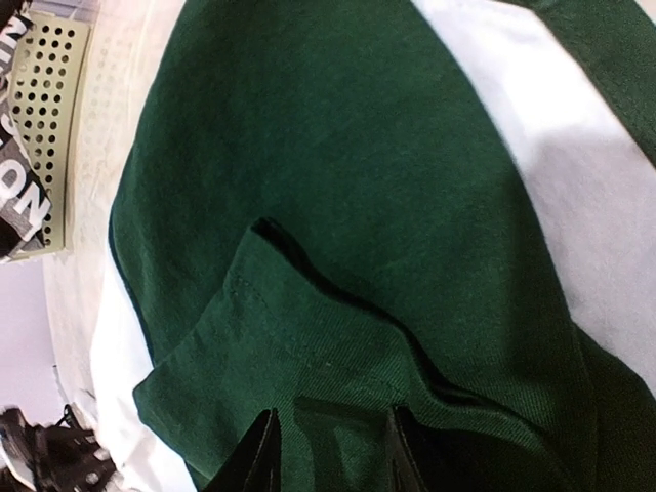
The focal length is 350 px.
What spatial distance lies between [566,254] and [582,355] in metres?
0.025

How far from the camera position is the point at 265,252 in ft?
0.381

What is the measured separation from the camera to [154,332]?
0.165 meters

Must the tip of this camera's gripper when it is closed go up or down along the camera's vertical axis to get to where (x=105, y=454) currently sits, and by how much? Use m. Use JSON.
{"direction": "down", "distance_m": 0.172}

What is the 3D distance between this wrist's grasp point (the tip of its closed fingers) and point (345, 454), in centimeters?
2.0

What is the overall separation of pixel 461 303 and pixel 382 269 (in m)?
0.024

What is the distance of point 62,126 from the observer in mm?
291

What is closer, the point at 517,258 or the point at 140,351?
the point at 517,258

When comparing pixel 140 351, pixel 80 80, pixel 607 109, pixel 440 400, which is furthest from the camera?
pixel 80 80

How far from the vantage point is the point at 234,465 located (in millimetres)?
63

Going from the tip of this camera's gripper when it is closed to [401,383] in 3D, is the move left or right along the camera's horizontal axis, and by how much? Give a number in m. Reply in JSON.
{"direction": "right", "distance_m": 0.019}

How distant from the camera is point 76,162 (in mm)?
286

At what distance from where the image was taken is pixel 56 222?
32.0cm

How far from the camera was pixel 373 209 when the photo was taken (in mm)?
97

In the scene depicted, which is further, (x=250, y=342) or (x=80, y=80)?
(x=80, y=80)

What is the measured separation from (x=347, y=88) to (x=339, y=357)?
80 mm

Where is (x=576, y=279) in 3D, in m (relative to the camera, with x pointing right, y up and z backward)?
(0.059, -0.008, -0.069)

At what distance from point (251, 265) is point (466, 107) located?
8.6 cm

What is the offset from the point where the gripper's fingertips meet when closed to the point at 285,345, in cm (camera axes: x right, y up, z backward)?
(-1.6, 1.9, -1.9)

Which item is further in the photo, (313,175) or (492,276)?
(313,175)

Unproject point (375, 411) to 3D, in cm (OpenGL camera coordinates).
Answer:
(1.4, -4.9, -9.5)

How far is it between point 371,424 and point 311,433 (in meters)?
0.026

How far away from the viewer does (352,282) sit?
0.336 feet

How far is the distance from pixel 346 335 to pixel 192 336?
8.4cm

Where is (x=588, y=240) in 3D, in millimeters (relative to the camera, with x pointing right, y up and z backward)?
(61, 1, -67)

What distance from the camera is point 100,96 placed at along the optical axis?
237 mm

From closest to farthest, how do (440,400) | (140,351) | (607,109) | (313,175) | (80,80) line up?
1. (607,109)
2. (440,400)
3. (313,175)
4. (140,351)
5. (80,80)
